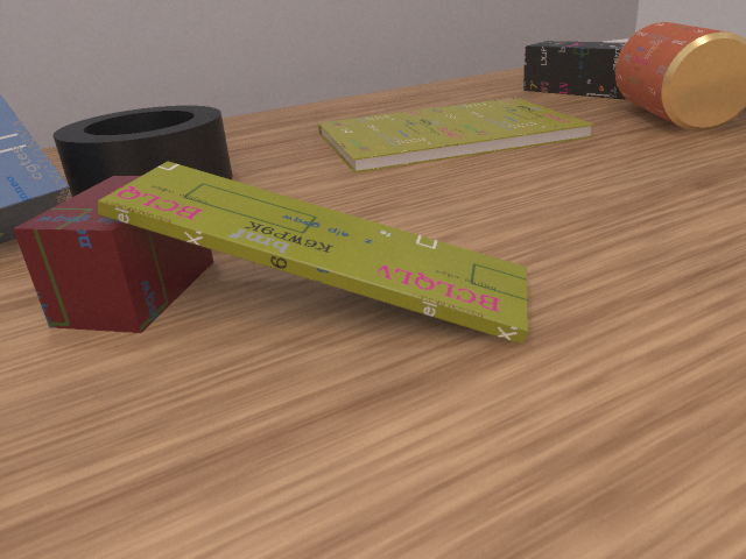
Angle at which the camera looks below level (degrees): 27
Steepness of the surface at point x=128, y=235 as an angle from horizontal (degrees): 90
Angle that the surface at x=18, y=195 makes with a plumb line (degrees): 42
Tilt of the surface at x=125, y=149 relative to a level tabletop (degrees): 90
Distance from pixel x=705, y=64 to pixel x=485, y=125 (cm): 16.9
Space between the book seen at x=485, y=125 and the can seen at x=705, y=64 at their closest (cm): 5.2
